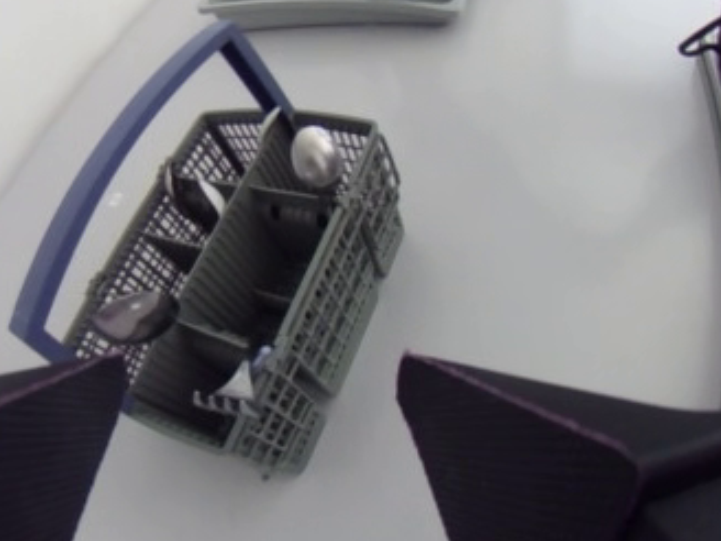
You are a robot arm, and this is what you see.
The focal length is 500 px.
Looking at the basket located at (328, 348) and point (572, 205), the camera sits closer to the basket located at (328, 348).
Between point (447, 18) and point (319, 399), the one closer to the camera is point (319, 399).
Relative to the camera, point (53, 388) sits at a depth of 6.6 centimetres.
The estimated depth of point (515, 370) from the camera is 32.9 centimetres.
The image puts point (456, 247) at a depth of 38.7 centimetres.
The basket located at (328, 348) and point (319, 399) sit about 5.1 centimetres from each other.
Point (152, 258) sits 34.2 centimetres from the camera.
